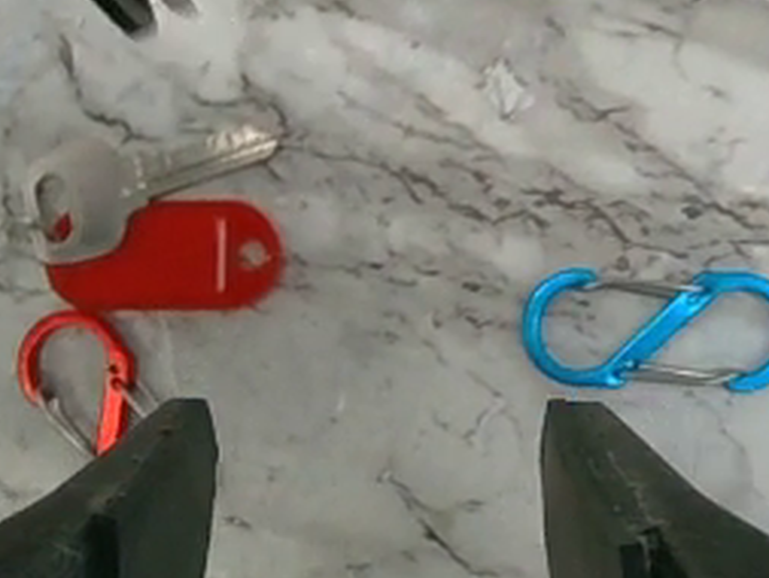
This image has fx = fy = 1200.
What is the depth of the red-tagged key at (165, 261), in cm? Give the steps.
Physical span ≈ 2.1 cm
Edge pixels: (164, 202), (166, 309)
Span in pixels = √((166 − 164)² + (309 − 202)²) = 107 px
Distance = focal length × physical span ÷ span in pixels = 1200 × 2.1 ÷ 107 = 23.6 cm
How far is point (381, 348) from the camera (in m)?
0.237
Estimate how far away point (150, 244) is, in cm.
23.9
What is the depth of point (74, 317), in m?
0.242
